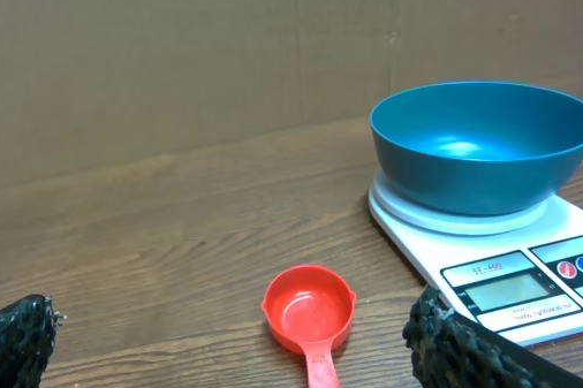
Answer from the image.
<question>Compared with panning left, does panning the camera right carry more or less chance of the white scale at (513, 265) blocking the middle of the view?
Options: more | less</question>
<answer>more</answer>
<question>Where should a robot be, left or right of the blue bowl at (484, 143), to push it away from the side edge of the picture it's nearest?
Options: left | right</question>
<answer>right</answer>
